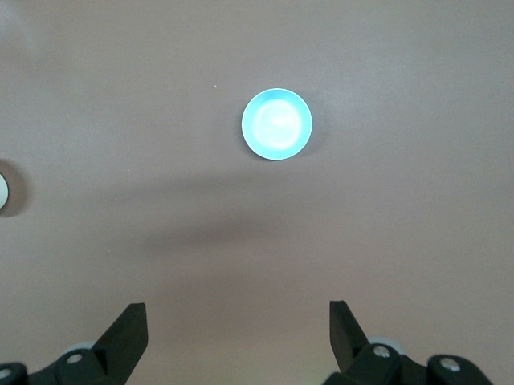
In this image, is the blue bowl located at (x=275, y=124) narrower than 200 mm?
Yes.
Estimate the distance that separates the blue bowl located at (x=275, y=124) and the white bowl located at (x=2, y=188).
558 mm.
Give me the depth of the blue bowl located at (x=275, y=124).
569 mm.
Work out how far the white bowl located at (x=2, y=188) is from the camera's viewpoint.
616 mm.
